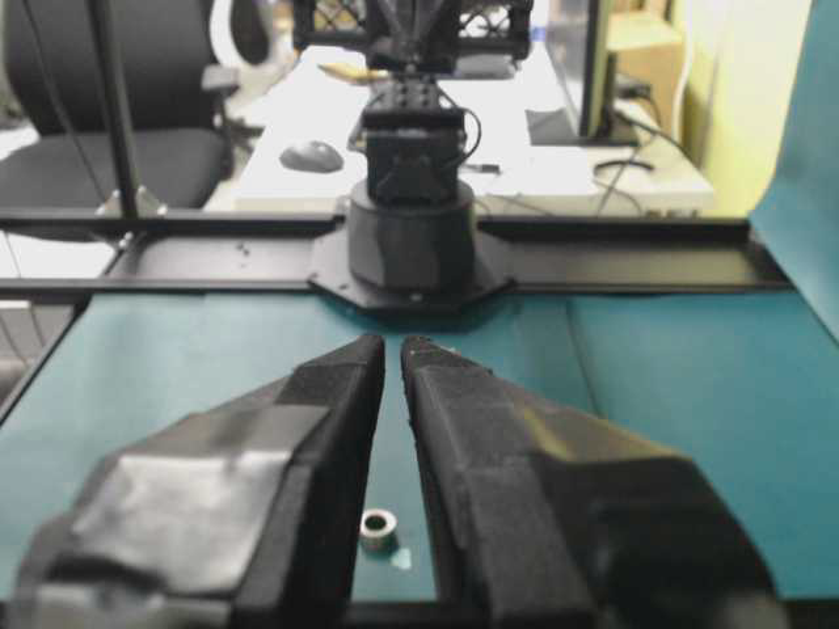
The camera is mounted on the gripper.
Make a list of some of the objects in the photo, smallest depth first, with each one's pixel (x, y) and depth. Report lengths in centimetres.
- small metal ring: [378, 526]; 52.9 cm
- black computer mouse: [313, 156]; 125.5 cm
- black office chair: [181, 156]; 201.9 cm

